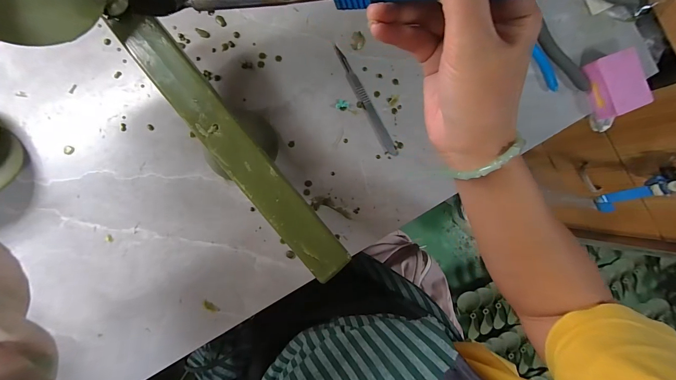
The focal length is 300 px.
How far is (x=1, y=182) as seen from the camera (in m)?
0.29

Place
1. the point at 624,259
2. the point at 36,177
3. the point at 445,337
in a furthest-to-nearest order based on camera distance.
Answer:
1. the point at 624,259
2. the point at 36,177
3. the point at 445,337

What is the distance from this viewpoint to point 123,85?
12.69 inches

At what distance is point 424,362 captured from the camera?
0.26m

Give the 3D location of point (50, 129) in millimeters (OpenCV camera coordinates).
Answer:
(-303, -64, 312)

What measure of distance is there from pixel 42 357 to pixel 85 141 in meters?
0.21

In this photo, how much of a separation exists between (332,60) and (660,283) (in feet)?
5.63

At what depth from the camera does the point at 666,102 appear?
19.45 inches

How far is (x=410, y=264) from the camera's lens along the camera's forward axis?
464 millimetres

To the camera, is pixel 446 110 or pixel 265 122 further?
pixel 265 122

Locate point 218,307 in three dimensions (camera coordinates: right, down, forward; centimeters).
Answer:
(-13.0, 12.9, 32.4)

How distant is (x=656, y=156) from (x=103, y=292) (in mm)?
870

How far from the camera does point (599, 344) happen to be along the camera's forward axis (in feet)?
0.73

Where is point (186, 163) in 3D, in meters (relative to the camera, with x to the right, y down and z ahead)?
(-0.166, -0.029, 0.323)

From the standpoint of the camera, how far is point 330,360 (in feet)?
1.03

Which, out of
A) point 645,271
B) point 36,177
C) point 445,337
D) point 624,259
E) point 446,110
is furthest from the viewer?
point 645,271

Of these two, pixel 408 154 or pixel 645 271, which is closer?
pixel 408 154

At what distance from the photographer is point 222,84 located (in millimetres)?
333

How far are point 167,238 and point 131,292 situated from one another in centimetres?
6.6

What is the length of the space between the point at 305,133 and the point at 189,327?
0.812 ft

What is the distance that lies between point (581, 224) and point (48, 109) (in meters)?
1.03

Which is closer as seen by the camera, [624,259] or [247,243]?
[247,243]

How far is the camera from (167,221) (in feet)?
1.06
